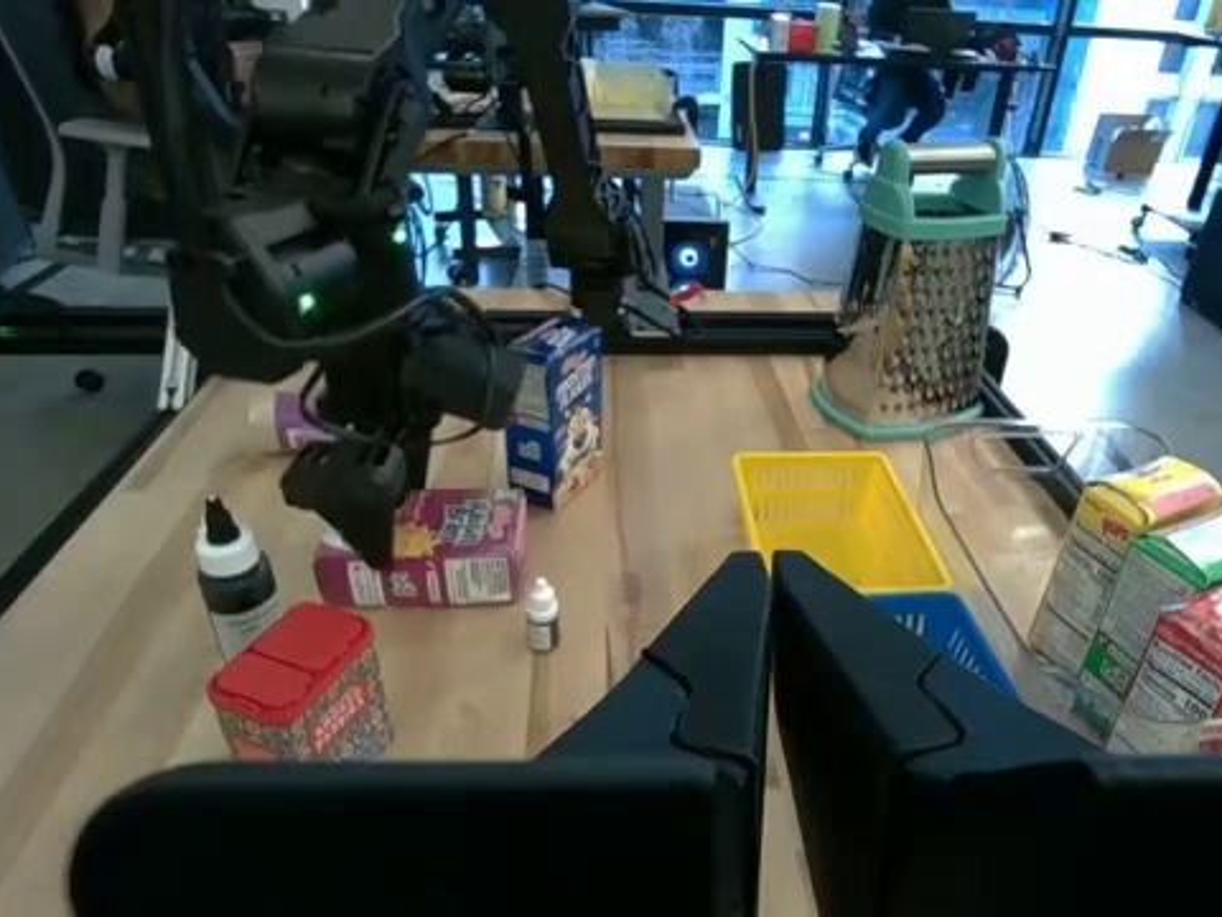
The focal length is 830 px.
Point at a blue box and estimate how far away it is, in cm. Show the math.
Location: (553, 429)
Edge pixels: (551, 508), (559, 319)
Apparent size = √((559 - 551)² + (508 - 319)²) = 189 px
True size ≈ 13.8 cm
Depth = focal length × true size / apparent size = 830 × 13.8 / 189 = 60.6 cm
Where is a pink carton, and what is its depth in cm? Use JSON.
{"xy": [459, 526], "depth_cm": 52.6}
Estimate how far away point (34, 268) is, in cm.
85.0
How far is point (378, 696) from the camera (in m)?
0.410
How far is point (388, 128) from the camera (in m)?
0.397
